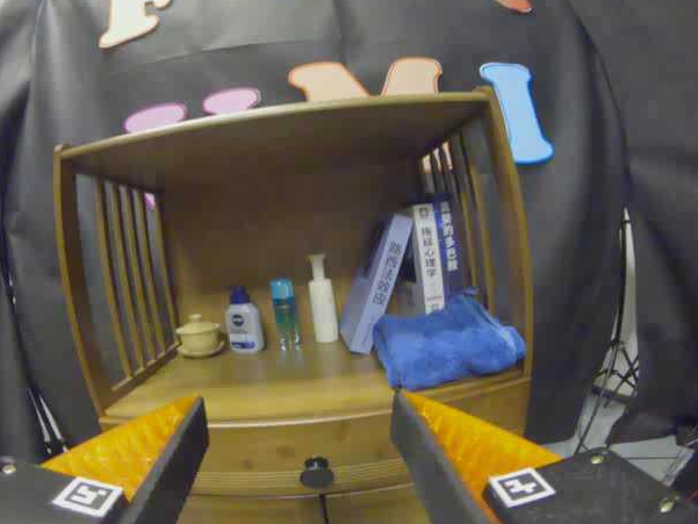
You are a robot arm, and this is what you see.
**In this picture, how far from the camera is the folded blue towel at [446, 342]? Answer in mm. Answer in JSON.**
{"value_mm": 436}

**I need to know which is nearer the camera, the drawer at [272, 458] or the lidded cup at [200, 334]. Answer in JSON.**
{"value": "drawer"}

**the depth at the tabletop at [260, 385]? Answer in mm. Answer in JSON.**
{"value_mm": 492}

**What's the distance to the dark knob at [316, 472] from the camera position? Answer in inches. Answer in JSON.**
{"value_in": 14.5}

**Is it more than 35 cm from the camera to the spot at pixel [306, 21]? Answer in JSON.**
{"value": true}

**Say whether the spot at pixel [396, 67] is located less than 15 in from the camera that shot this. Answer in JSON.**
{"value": false}

